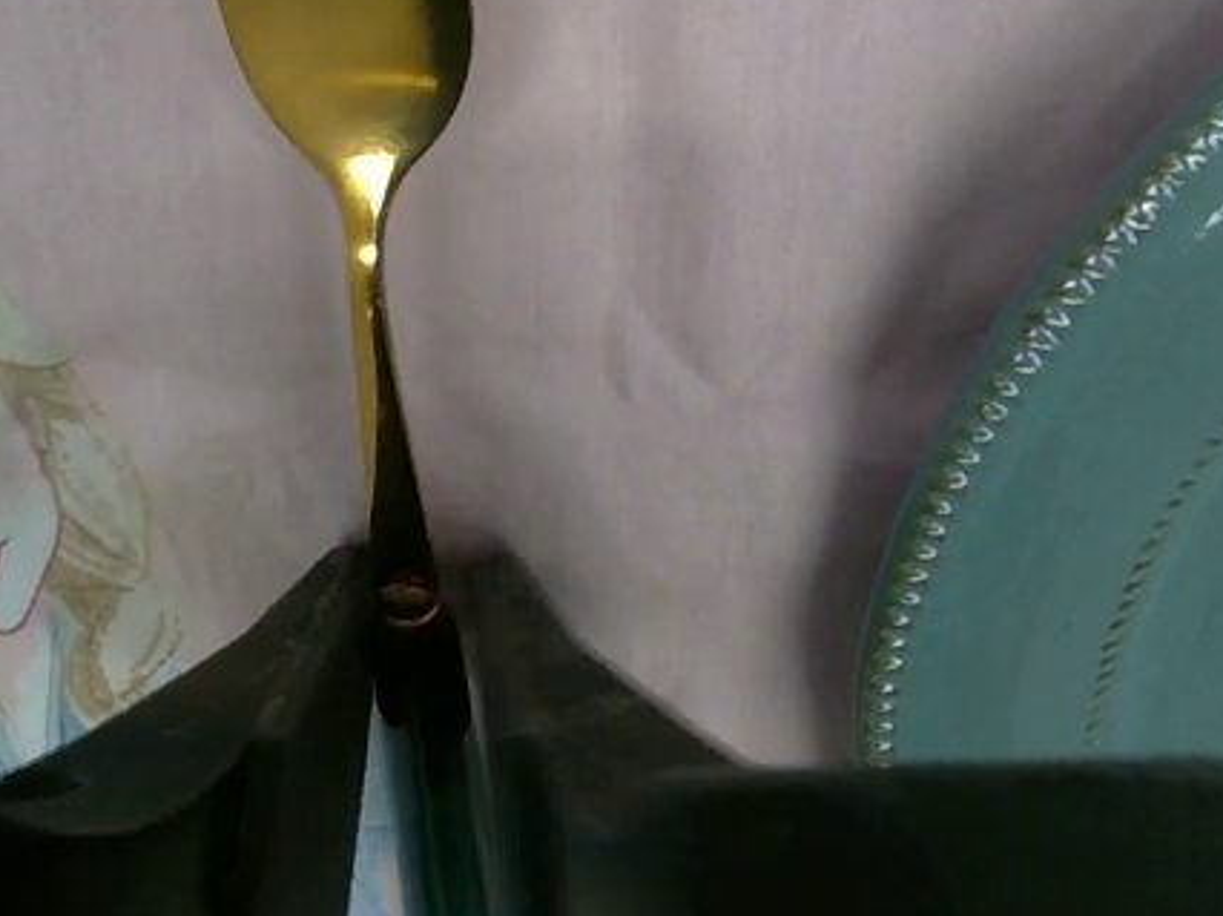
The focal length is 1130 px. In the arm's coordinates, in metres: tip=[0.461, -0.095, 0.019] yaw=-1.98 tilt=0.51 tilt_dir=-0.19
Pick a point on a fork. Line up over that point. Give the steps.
Fork: at (345, 15)
Spot straight below the gripper: (420, 558)
Error right in the picture ~ -0.003 m
Error up in the picture ~ 0.068 m
Picture right, in the arm's axes = (cos(yaw), sin(yaw)) = (cos(-1.98), sin(-1.98)) = (-0.398, -0.917)
Picture up, in the arm's axes = (-sin(yaw), cos(yaw)) = (0.917, -0.398)
Move = error right * picture right + error up * picture up = -0.003 * (-0.398, -0.917) + 0.068 * (0.917, -0.398) = (0.064, -0.024) m
Goal = tip + move = (0.461, -0.095) + (0.064, -0.024) = (0.525, -0.119) m
Length of the move = sqrt(0.064**2 + (-0.024)**2) = 0.068 m
Lined up before moving (within 0.02 m)? 0.068 >= 0.02, so no
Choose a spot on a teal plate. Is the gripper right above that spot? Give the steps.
Teal plate: at (1129, 569)
Spot straight below the gripper: (420, 558)
Error right in the picture ~ 0.080 m
Error up in the picture ~ 0.011 m
Picture right, in the arm's axes = (cos(yaw), sin(yaw)) = (cos(-1.98), sin(-1.98)) = (-0.398, -0.917)
Picture up, in the arm's axes = (-sin(yaw), cos(yaw)) = (0.917, -0.398)
Move = error right * picture right + error up * picture up = 0.080 * (-0.398, -0.917) + 0.011 * (0.917, -0.398) = (-0.022, -0.078) m
Goal = tip + move = (0.461, -0.095) + (-0.022, -0.078) = (0.439, -0.173) m
Length of the move = sqrt((-0.022)**2 + (-0.078)**2) = 0.081 m
Lined up (within 0.02 m)? 0.081 >= 0.02, so no
